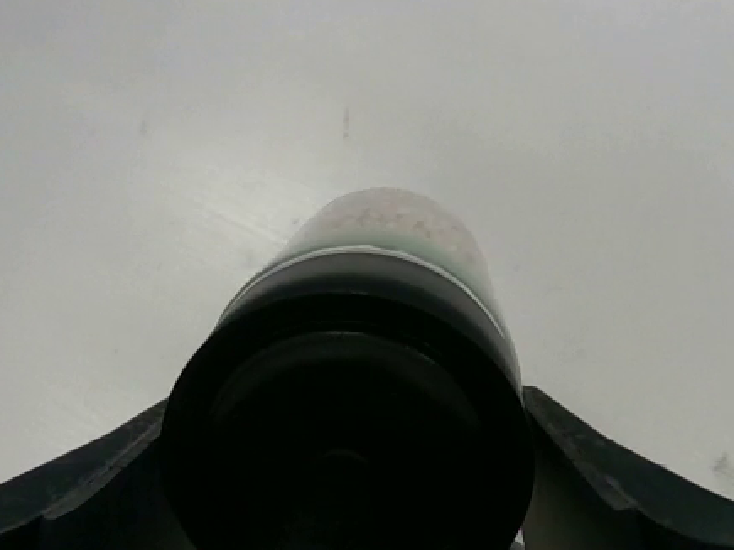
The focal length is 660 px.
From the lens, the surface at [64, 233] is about 350 millimeters away.
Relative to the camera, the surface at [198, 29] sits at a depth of 360 millimeters.
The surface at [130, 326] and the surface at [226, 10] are 174 millimeters apart.
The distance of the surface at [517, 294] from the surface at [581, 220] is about 55 millimeters.
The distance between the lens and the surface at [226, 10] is 361 millimeters.
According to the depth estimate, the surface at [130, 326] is 350 millimeters from the camera.
